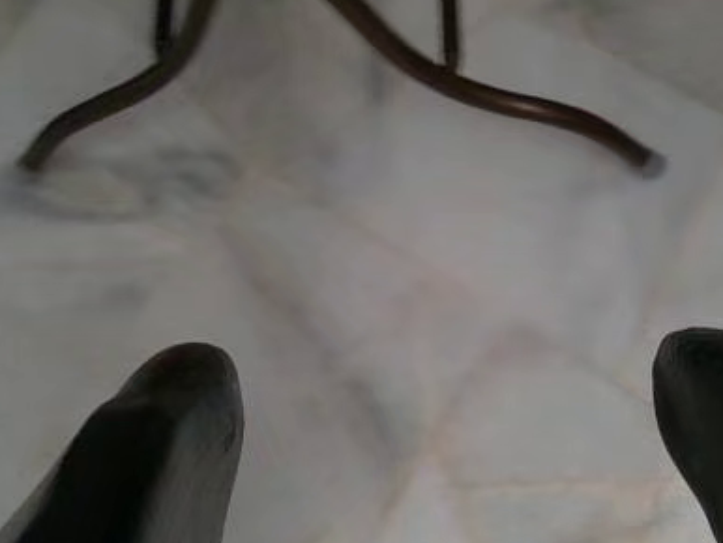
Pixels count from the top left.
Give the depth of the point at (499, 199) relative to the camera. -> 30.2 in
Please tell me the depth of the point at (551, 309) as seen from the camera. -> 27.8 in
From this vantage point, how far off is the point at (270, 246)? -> 30.6 in
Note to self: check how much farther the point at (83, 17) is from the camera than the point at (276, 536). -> 8.7 in
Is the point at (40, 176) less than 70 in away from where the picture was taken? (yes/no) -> yes
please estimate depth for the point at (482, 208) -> 30.1 in
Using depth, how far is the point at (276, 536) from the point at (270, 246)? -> 11.3 in
